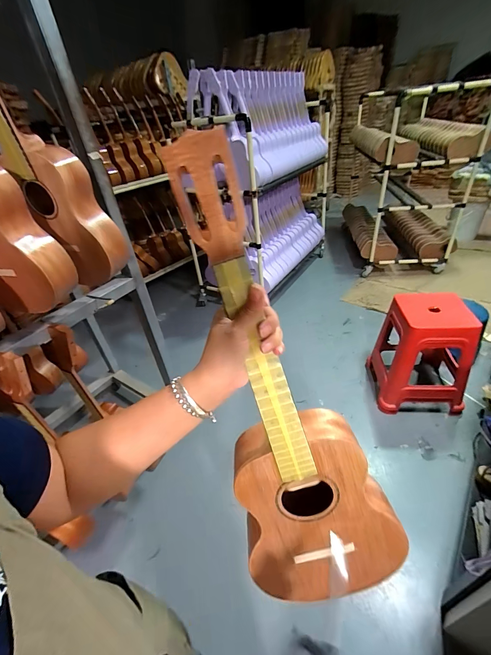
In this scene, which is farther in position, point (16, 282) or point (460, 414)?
point (460, 414)

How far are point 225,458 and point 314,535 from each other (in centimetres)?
91.9

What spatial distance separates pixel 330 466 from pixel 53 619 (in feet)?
1.008

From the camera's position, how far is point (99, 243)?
0.656 metres

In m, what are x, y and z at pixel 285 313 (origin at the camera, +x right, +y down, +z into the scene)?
(0.288, -0.100, 2.120)

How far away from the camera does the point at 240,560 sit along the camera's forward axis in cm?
102.8

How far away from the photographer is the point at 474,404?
4.527ft

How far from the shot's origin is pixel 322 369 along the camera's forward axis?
166.8 centimetres

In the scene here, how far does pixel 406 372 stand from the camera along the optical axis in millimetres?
1293

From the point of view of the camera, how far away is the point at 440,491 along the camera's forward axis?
108.1 cm

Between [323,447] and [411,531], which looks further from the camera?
[411,531]

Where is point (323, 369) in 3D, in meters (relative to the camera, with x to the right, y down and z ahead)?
(0.441, 0.235, 1.666)

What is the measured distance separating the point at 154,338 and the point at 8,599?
1081 mm

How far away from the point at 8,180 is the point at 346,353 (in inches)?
62.73

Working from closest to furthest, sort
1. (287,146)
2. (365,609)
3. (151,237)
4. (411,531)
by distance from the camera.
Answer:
(365,609) → (411,531) → (287,146) → (151,237)

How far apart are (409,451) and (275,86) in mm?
2034

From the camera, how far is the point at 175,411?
0.979 ft

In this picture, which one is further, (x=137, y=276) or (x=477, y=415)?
(x=477, y=415)

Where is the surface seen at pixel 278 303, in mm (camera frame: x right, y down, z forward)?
(239, -178, 2175)

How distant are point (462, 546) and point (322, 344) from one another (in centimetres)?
107.9

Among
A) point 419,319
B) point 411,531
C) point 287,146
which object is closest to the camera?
point 411,531

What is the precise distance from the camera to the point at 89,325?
1569 millimetres

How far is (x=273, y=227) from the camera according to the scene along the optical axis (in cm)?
235.5
